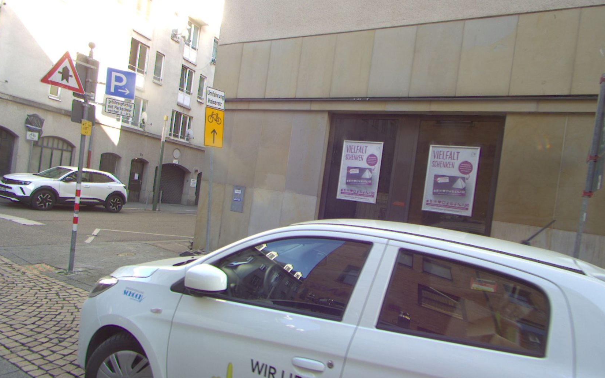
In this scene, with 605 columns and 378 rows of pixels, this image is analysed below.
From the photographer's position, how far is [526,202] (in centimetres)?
423

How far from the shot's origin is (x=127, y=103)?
5709 mm

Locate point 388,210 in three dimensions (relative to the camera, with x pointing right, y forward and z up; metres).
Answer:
(1.22, 5.11, -0.30)

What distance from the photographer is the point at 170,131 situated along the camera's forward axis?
68.1ft

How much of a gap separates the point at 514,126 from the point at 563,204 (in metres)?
1.02

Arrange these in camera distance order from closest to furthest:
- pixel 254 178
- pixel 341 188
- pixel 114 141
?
pixel 341 188 < pixel 254 178 < pixel 114 141

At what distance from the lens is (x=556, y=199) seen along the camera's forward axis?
4.09 meters

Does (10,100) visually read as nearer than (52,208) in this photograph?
No

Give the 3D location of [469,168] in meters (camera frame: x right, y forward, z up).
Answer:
(2.18, 4.71, 0.26)

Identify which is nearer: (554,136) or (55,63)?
(554,136)

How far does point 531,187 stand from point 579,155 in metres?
0.57

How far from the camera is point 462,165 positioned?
15.6 ft

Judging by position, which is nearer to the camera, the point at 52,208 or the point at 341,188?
the point at 341,188

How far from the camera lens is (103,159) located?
58.1 feet

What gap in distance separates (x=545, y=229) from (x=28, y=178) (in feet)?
46.8

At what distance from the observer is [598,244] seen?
3884 mm

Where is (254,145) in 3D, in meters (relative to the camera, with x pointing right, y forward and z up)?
(-0.81, 6.19, 0.72)

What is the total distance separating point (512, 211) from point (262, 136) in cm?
385

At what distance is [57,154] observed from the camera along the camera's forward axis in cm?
1565

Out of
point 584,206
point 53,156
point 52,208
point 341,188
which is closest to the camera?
point 584,206

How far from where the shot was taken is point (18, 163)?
14147 millimetres

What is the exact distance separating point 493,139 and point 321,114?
7.93ft

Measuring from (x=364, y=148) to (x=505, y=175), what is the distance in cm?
189
